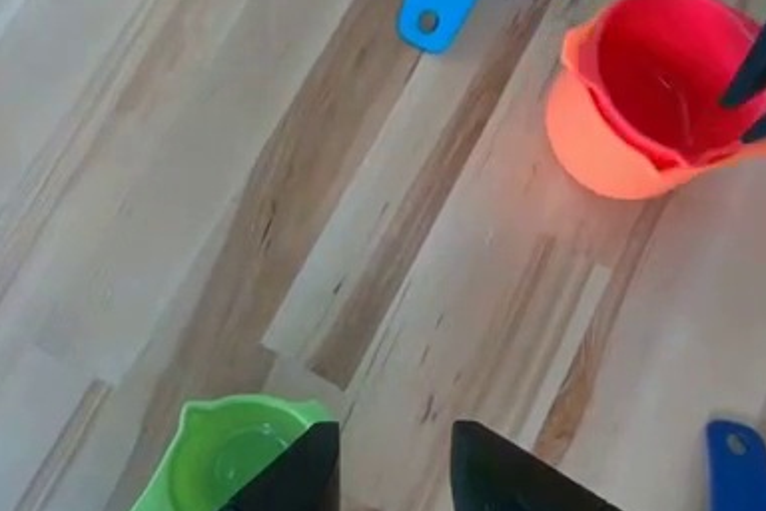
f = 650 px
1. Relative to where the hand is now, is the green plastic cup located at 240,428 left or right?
left
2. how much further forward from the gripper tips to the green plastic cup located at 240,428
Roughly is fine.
13 cm
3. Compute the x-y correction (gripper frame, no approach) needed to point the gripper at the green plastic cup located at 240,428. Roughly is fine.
left: 5 cm and down: 7 cm
